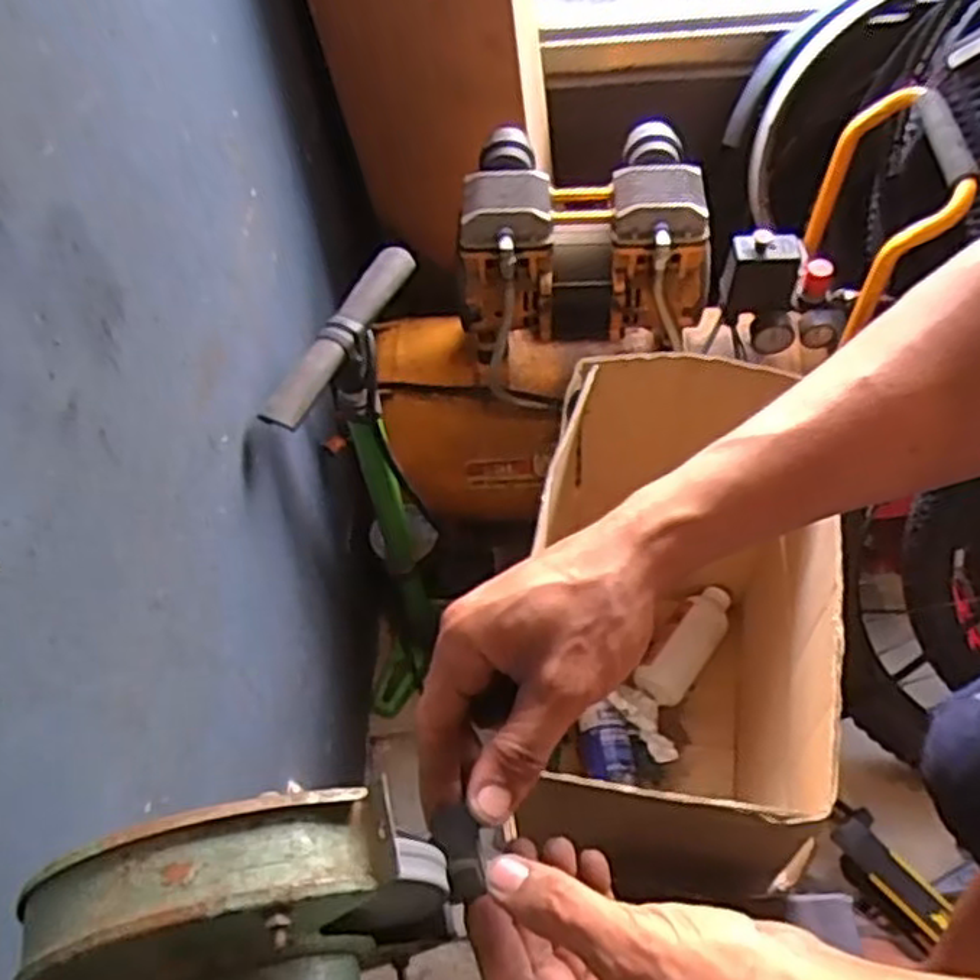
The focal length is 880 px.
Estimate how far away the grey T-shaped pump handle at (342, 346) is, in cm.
80.9
